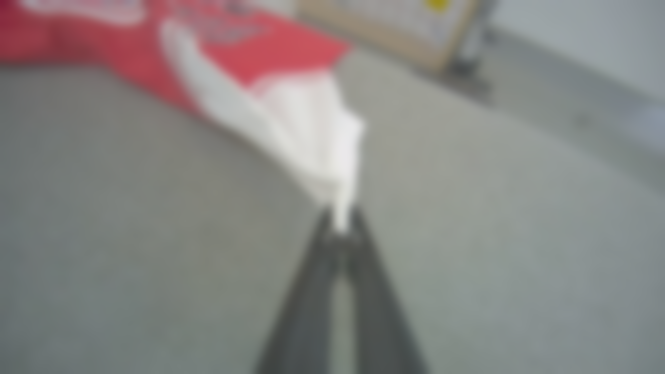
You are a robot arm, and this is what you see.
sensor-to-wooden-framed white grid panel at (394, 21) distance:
26.7 inches
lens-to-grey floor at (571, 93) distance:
30.5 inches
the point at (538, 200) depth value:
7.9 inches
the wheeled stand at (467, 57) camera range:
26.6 inches
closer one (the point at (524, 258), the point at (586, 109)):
The point at (524, 258)
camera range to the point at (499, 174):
8.2 inches
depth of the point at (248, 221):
6.7 inches
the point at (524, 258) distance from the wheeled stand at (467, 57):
26.5 inches
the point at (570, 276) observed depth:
7.0 inches
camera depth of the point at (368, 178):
7.5 inches
